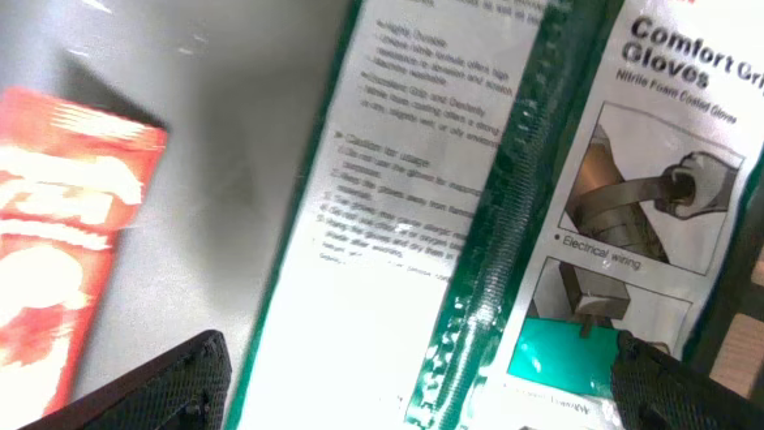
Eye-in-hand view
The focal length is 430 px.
Input: How far in the gripper's pointing direction does the packet at (80,154) lie beyond the fingertips? (Unit: centimetres)
Output: 4.9 cm
Input: Which side of the fingers is the packet at (80,154) on, and how far over? (Unit: centimetres)
Output: left: 10.1 cm
Input: Determine the vertical component, in the gripper camera image, of the packet at (80,154)'s offset from the gripper's pointing line. (Unit: centimetres)
Output: up: 3.2 cm
